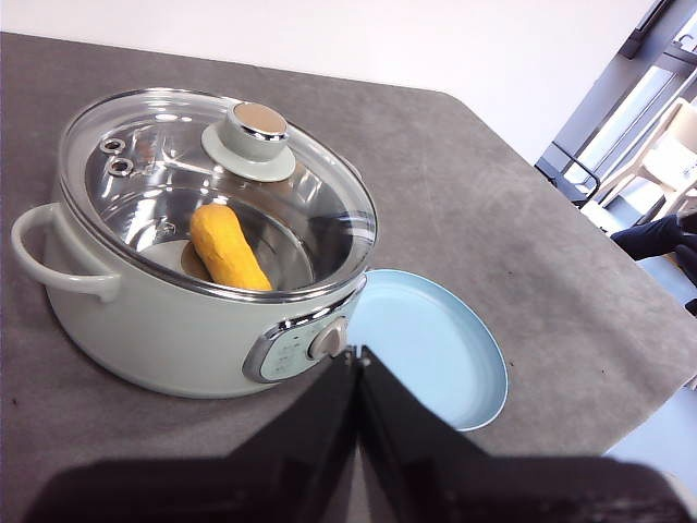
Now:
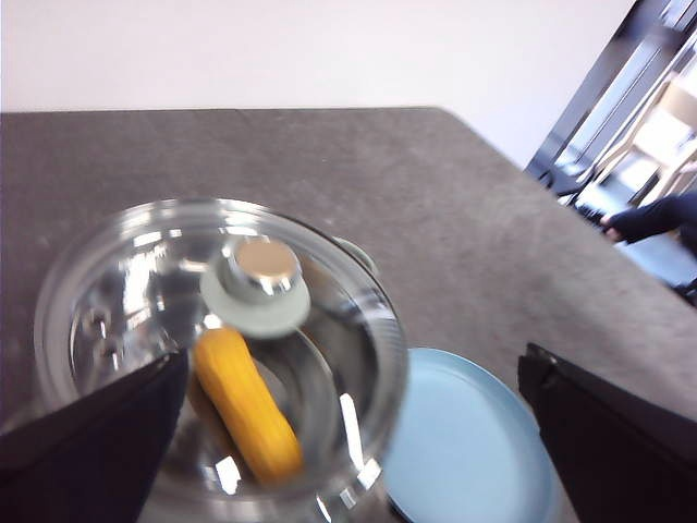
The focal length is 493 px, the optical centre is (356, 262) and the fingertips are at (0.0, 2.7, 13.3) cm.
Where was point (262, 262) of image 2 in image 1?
[257, 119]
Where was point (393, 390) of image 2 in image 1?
[360, 260]
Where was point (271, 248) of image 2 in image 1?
[266, 113]
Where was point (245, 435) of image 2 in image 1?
[228, 279]
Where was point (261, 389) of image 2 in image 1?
[247, 249]
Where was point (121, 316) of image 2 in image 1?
[133, 160]
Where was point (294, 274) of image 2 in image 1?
[283, 134]
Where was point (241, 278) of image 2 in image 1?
[236, 124]
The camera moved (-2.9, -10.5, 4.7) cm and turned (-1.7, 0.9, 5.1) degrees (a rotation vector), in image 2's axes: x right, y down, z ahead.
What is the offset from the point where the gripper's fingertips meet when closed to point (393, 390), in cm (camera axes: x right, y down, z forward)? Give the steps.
In image 1: (360, 260)
Lens distortion: small
Corrected for the turn = (360, 260) rotated by (1.7, -0.9, -5.1) degrees = (351, 245)
Shift in y = 245 − 390 = -145 px
Pixels from centre = 245 − 262 = -17 px
Depth = (focal length × move down − pixels from centre × move ahead) ÷ shift = (493 × (-10.5) − (-17) × 4.7) ÷ (-145) = (-5176.5 − (-79.9)) ÷ (-145) = -5096.6 ÷ (-145) = 35.1 cm
Right of the camera = (x − centre x) × depth ÷ focal length = (393 − 356) × 35.1 ÷ 493 = 2.6 cm
Down from the camera = (y − centre y) × depth ÷ focal length = (390 − 262) × 35.1 ÷ 493 = 9.1 cm
Offset = (right, down, depth) − fingertips = (2.6, 9.1, 35.1) − (0.0, 2.7, 13.3) = (2.6, 6.4, 21.8) cm
Between the fingers? no
